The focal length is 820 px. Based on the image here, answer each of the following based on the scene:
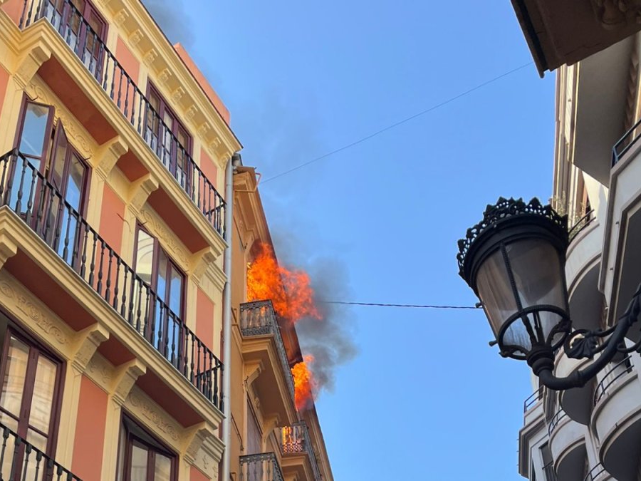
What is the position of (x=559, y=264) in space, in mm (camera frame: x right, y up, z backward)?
(1208, -122, -4150)

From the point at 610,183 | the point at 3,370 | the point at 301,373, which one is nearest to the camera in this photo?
the point at 3,370

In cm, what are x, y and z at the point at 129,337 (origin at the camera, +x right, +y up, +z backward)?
(-266, -135, -1143)

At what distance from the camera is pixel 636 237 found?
1089 centimetres

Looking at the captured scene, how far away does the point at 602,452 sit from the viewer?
13.6m

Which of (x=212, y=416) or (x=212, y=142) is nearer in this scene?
(x=212, y=416)

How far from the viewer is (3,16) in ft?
37.8

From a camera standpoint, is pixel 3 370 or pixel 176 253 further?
pixel 176 253

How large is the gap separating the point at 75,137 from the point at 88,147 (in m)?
0.32

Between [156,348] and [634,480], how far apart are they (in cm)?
825

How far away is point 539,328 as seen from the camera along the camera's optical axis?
3.89 meters

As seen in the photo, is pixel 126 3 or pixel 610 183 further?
pixel 126 3

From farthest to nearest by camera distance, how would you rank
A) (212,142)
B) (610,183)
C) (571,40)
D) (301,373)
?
(301,373), (212,142), (610,183), (571,40)

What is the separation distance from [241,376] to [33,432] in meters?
7.97

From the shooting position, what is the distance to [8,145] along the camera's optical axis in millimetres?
10888

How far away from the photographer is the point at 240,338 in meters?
17.5

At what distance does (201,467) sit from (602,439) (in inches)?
261

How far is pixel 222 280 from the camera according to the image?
16195mm

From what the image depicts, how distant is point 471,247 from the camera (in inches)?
171

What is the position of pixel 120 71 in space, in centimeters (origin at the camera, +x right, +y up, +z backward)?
(-356, 300, -1455)

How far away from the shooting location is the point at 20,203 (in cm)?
1014

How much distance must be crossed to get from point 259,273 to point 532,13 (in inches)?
679

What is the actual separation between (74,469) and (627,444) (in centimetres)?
868
